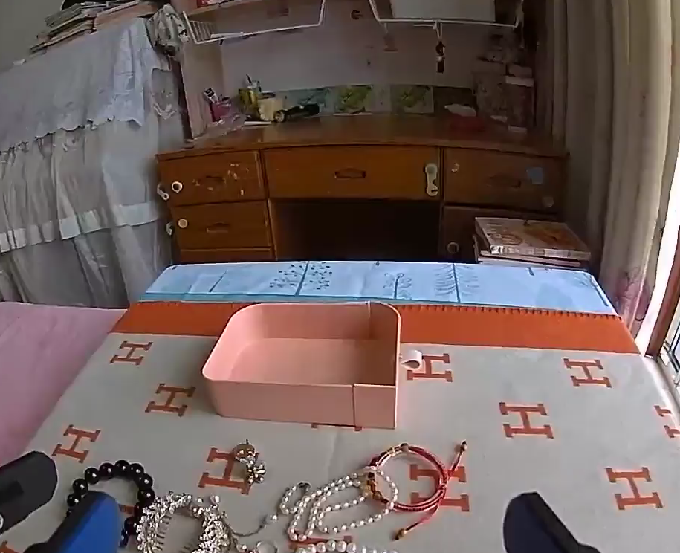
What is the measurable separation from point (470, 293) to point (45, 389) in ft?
2.275

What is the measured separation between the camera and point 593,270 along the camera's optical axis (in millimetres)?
941

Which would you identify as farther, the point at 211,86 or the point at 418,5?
the point at 211,86

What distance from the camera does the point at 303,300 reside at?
58.2 cm

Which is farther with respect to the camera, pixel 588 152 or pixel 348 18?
pixel 348 18

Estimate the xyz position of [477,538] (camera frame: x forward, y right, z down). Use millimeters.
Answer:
(274, 102, 181)

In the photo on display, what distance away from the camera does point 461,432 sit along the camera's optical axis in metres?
0.367

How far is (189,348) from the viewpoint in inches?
19.82

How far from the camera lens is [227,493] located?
12.71 inches

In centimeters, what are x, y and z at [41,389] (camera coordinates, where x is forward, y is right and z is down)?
(64.5, -51.4, 17.4)

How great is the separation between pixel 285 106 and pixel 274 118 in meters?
0.132

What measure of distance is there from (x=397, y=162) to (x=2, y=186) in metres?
1.407

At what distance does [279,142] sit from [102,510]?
4.014ft

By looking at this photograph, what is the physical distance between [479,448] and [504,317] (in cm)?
21.0

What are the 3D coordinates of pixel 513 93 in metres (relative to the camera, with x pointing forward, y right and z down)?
(1.230, 0.517, -0.571)

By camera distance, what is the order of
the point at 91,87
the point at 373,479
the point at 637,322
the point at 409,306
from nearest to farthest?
the point at 373,479 → the point at 409,306 → the point at 637,322 → the point at 91,87

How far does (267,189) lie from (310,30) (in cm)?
72.4

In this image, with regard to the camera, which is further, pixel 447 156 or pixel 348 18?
pixel 348 18

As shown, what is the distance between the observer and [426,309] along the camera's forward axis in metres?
0.543

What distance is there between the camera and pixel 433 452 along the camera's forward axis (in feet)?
1.152

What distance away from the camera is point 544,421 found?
0.369m

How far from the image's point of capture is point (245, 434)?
38.1cm

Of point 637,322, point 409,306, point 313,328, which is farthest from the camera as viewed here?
point 637,322
